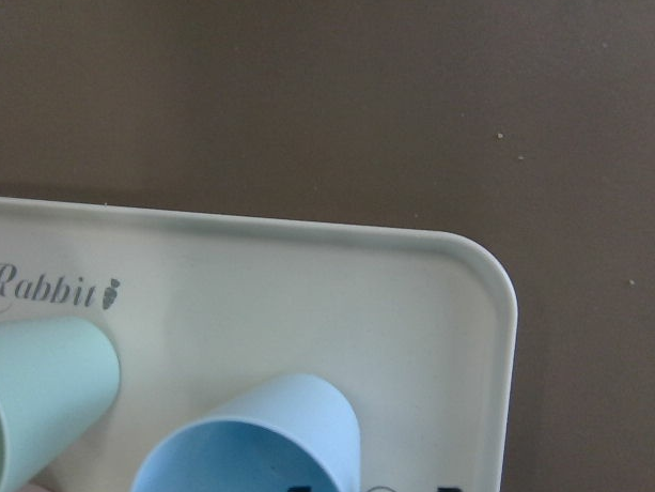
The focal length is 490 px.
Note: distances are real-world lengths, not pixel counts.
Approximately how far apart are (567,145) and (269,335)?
15.8 centimetres

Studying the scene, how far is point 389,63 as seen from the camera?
220 mm

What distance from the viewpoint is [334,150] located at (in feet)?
0.747

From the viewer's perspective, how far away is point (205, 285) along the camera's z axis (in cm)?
24.4

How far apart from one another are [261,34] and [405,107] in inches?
3.00

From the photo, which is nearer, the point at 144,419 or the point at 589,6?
the point at 589,6

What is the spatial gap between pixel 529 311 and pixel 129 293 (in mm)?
192

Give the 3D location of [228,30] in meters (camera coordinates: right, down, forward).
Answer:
(-0.047, -0.102, 0.233)

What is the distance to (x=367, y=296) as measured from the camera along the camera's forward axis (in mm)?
228

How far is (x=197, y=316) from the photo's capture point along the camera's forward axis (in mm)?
246

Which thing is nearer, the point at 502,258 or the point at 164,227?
the point at 502,258

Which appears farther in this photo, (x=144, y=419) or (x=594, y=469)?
(x=144, y=419)

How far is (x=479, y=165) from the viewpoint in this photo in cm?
21.6

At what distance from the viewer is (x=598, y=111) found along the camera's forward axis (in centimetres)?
20.5

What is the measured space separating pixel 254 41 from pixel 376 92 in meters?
0.063

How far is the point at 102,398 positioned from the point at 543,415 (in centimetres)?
20.8

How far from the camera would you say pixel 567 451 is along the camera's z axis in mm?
217

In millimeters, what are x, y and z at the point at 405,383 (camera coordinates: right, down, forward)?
(36, 63, 227)

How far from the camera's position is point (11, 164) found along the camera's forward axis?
261mm

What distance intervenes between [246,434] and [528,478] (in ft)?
0.421

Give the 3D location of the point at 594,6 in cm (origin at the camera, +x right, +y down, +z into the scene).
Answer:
(11.1, -9.9, 20.3)
